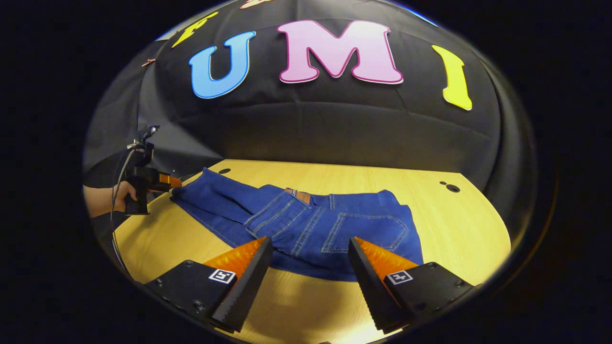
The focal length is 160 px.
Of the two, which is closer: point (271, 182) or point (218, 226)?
point (218, 226)

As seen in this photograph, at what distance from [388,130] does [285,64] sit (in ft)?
1.291

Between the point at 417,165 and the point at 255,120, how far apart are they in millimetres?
614

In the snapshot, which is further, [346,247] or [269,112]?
[269,112]

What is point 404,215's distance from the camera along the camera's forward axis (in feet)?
0.798

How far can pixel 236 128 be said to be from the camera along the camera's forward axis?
0.535m

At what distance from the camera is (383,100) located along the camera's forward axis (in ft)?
1.154

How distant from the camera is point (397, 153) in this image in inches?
17.61

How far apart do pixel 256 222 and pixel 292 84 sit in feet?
1.407

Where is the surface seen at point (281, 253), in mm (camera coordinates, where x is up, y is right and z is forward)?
(-140, -40, 211)

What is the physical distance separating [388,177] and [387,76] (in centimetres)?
35.4

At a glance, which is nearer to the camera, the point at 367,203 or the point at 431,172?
the point at 367,203

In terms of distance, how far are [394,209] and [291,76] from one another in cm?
48.0

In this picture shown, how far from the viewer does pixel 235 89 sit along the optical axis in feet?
1.380

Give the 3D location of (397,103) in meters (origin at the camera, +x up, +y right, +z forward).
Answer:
(0.239, 0.265, 0.344)

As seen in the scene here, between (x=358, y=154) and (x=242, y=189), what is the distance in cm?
38.4

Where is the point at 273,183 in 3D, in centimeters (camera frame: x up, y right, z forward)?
(-2.7, -10.0, 45.0)

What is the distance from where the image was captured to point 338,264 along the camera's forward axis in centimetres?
18.3

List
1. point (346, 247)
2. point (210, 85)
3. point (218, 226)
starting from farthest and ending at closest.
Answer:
1. point (210, 85)
2. point (218, 226)
3. point (346, 247)

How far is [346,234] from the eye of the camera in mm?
225

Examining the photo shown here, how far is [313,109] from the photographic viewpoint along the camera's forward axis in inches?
16.79

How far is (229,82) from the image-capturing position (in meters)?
0.402

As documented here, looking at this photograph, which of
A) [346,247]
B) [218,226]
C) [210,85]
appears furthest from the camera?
[210,85]
